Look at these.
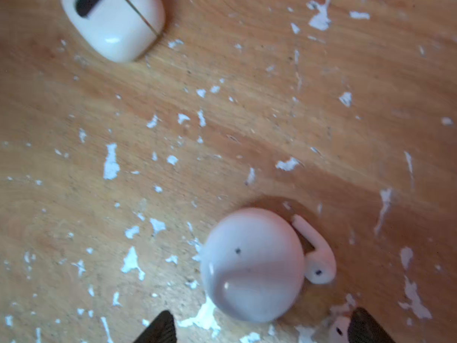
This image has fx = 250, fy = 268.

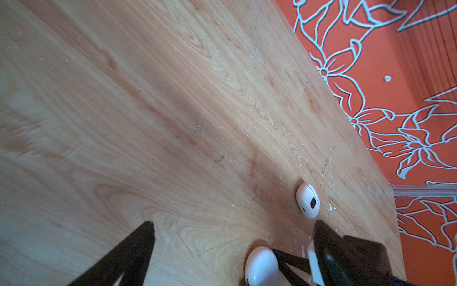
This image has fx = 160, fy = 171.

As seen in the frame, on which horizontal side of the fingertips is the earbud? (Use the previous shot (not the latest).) Right.
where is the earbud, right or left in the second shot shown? Right.
